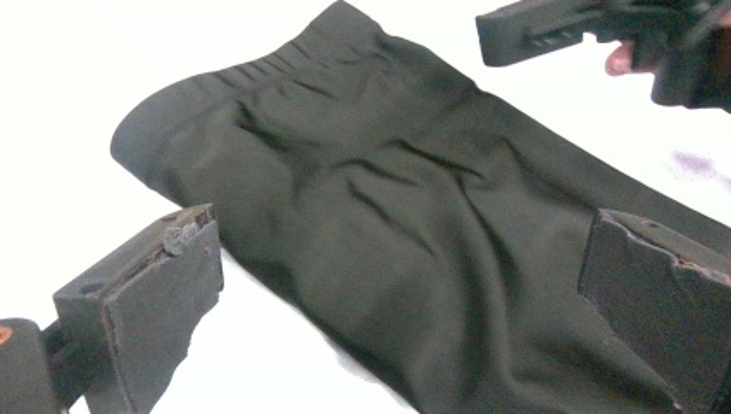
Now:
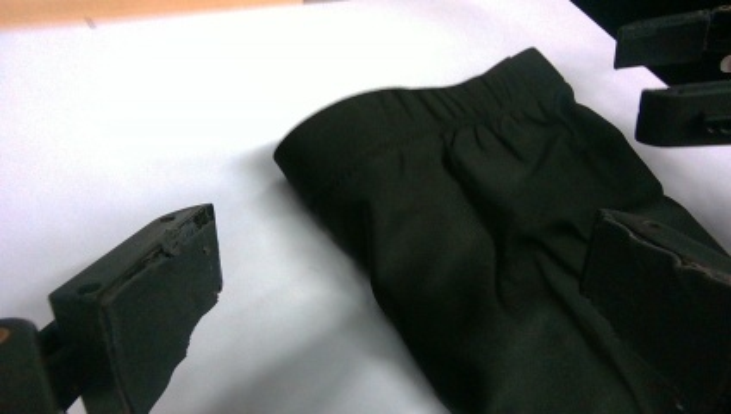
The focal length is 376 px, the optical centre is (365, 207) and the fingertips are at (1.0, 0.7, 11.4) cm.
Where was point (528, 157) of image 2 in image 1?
[342, 94]
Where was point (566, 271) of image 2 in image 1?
[383, 177]
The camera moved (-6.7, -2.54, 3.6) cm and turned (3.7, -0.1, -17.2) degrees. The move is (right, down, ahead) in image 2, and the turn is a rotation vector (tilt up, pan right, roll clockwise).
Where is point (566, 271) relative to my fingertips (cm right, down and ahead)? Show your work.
Same point in image 1: (383, 177)
Lens distortion: small
Corrected for the turn = (383, 177) rotated by (-3.7, 0.1, 17.2) degrees = (388, 208)
Disparity in x = 388 - 566 = -178 px
Pixels from centre = 388 - 365 = 23 px
Depth = (focal length * move right - pixels from centre * move ahead) / disparity = (376 * (-6.7) - 23 * 3.6) / (-178) = (-2519.2 - 82.8) / (-178) = -2602 / (-178) = 14.6 cm
Right of the camera = (x - centre x) * depth / focal length = (566 - 365) * 14.6 / 376 = 7.8 cm
Down from the camera = (y - centre y) * depth / focal length = (271 - 207) * 14.6 / 376 = 2.5 cm
Offset = (right, down, depth) - fingertips = (7.8, 2.5, 14.6) - (1.0, 0.7, 11.4) = (6.8, 1.8, 3.2) cm
Between the fingers? no
